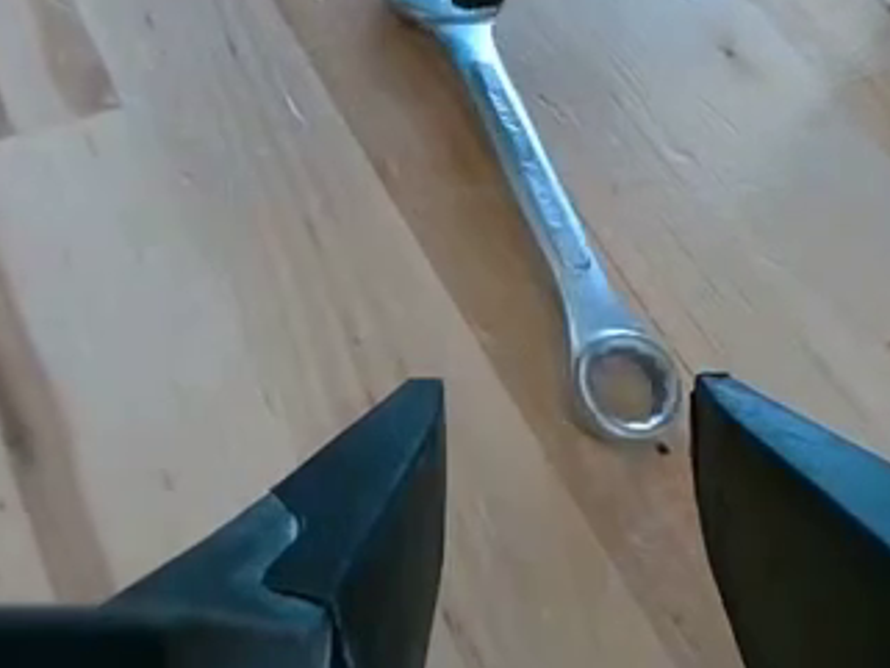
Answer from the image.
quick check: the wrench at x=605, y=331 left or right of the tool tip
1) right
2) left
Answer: 1
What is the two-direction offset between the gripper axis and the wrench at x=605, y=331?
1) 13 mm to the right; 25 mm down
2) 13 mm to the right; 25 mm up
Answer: 1
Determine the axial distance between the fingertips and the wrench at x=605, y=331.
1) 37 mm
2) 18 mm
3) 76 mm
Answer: 3
